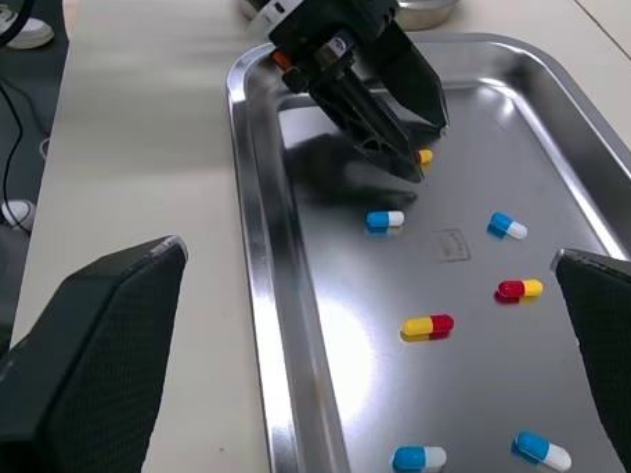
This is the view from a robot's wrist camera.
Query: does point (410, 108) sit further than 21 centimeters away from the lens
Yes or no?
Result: yes
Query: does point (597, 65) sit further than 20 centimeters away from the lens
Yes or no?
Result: yes
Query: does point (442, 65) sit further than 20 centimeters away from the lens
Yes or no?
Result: yes
